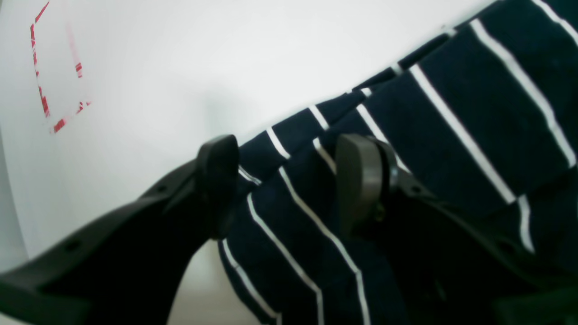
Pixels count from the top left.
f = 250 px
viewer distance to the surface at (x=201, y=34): 7 in.
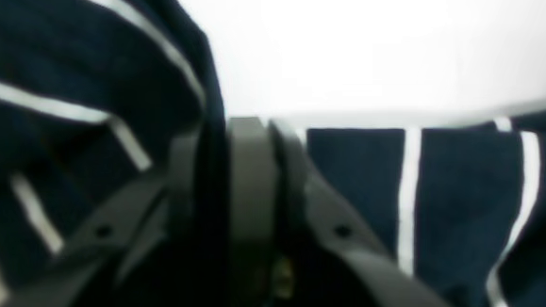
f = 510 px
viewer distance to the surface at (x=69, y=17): 5 in.
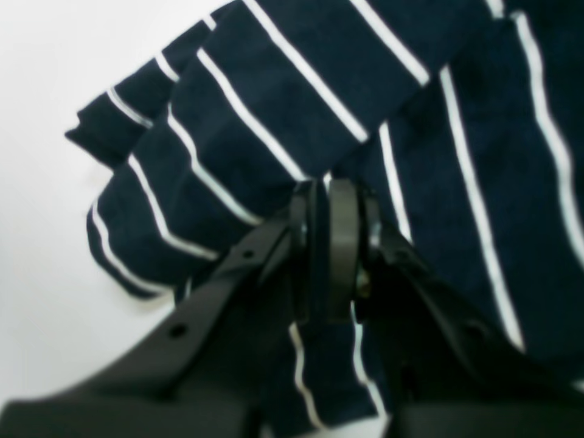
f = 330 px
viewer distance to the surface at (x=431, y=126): 5 in.
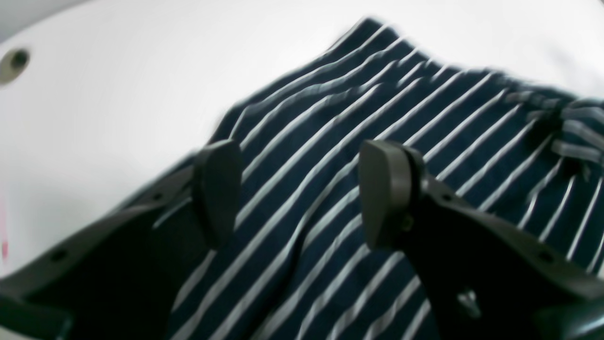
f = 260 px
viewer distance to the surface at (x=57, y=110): 13 in.
